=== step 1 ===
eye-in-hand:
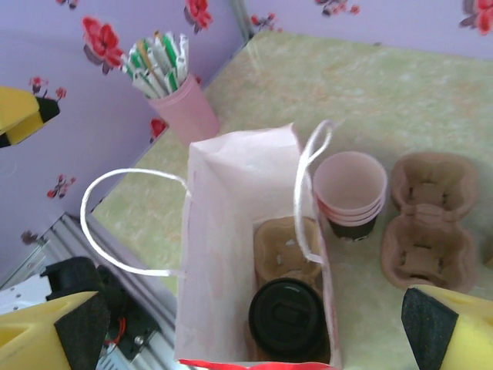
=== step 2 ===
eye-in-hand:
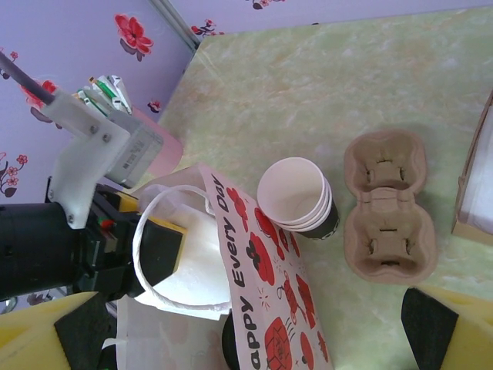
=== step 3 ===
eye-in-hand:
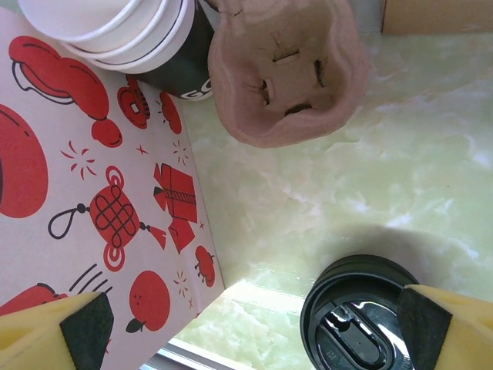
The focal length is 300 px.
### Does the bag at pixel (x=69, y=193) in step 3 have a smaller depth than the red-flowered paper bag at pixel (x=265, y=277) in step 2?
yes

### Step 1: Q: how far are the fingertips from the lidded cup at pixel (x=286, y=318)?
26.2 cm

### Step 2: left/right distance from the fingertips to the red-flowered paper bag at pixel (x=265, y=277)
right by 1.5 cm

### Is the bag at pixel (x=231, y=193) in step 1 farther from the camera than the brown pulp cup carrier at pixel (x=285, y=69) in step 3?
yes

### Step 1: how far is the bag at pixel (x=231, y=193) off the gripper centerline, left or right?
left by 2.4 cm

